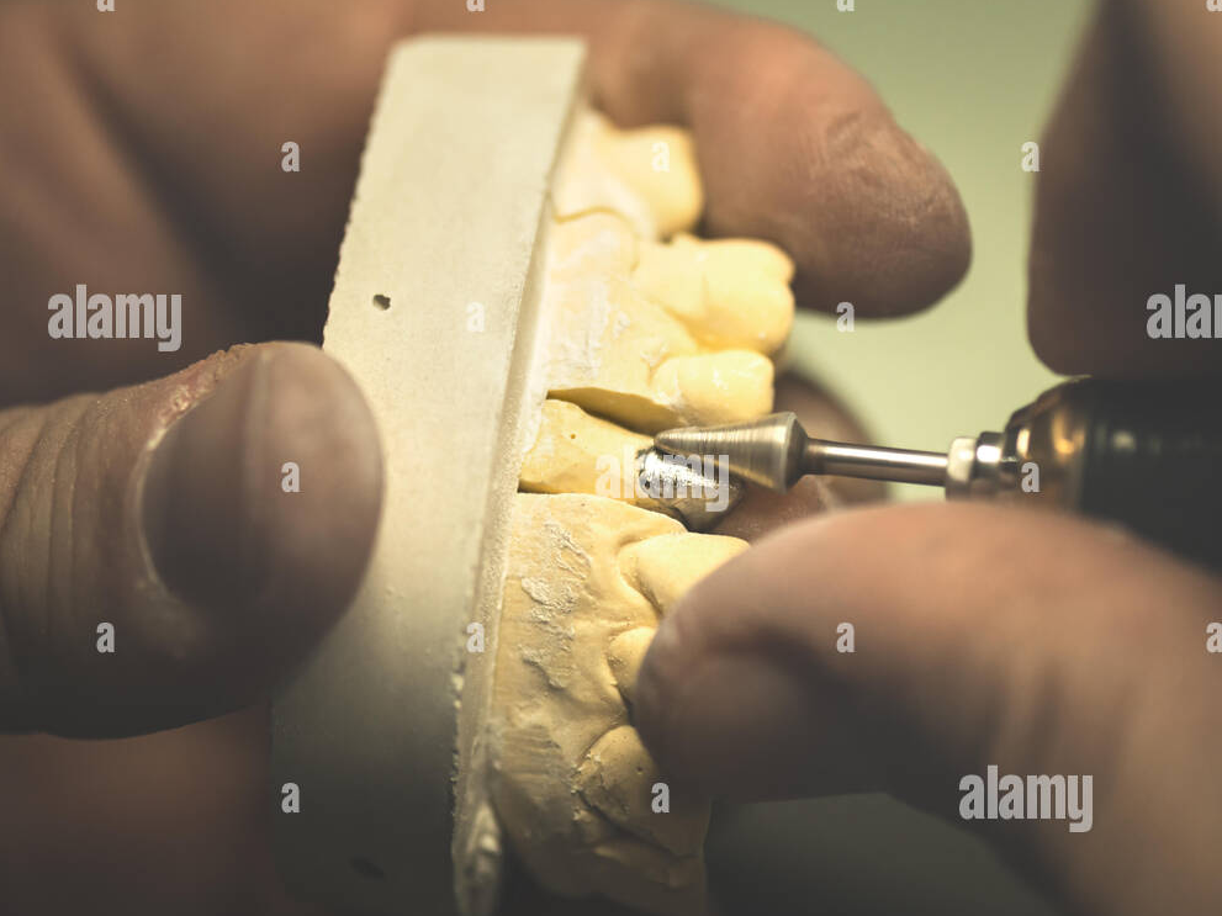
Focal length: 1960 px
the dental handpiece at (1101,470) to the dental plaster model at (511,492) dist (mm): 39
